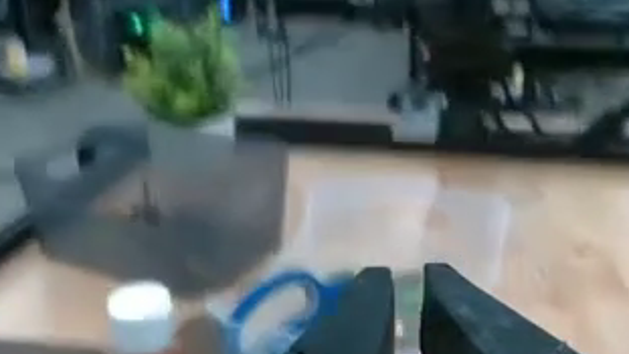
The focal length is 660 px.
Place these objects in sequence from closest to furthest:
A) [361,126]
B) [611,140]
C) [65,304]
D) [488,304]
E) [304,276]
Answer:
[488,304], [304,276], [65,304], [611,140], [361,126]

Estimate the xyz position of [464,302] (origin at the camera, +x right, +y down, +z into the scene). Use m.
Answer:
(0.020, 0.017, 0.088)

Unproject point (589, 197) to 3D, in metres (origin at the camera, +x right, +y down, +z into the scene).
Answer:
(0.275, 0.020, 0.640)

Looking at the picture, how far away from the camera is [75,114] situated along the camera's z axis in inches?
156.96

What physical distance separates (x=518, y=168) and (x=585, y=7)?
2.010 feet

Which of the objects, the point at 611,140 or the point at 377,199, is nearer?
the point at 377,199

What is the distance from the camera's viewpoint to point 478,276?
1.652ft

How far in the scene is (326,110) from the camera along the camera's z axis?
0.892 metres

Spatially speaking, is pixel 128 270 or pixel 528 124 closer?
pixel 128 270

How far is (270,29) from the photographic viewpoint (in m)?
1.314

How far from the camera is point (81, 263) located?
20.57 inches

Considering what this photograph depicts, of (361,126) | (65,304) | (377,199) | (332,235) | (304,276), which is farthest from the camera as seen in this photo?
(361,126)

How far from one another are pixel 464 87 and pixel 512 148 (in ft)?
0.296

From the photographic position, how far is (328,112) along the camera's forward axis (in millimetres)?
881

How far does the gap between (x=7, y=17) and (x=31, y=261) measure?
178.88 inches

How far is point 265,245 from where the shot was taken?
54.7 centimetres

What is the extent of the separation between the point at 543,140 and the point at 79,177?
490 mm

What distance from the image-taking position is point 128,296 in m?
0.291

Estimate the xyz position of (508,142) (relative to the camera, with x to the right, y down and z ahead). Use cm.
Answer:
(22.3, -3.9, 74.1)

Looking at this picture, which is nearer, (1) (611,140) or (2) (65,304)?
(2) (65,304)

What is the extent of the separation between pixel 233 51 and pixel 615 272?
1.349 feet

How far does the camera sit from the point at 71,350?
0.340m

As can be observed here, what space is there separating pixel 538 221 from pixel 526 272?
0.331 feet
